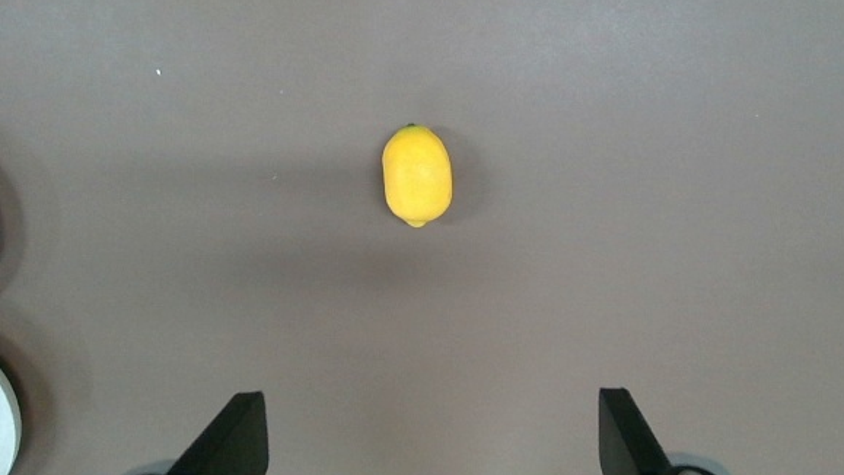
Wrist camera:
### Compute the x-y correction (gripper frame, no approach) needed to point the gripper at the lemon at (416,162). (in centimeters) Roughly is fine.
Left by 3 centimeters and up by 5 centimeters

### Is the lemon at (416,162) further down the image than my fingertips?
No

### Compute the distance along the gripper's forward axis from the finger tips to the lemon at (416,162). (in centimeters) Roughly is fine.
Around 32 centimeters

